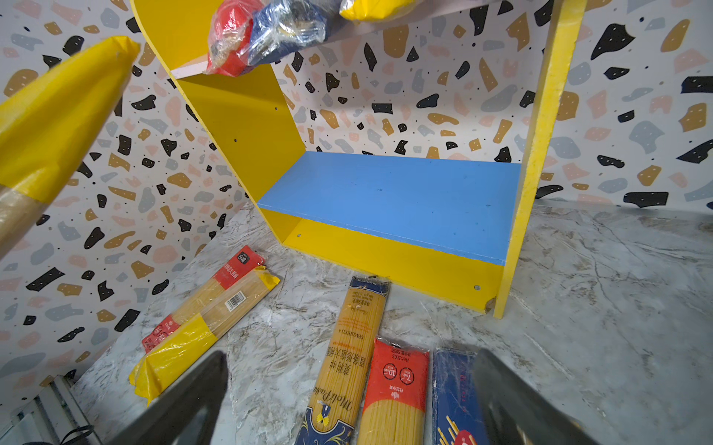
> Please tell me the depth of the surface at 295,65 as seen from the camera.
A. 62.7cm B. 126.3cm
A
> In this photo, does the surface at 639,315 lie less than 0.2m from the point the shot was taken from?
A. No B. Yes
A
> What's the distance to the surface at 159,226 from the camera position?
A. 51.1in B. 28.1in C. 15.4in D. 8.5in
B
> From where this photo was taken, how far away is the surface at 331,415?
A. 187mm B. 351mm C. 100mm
B
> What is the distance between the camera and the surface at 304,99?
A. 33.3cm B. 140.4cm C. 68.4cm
C
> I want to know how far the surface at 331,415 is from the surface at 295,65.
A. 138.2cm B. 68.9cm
B
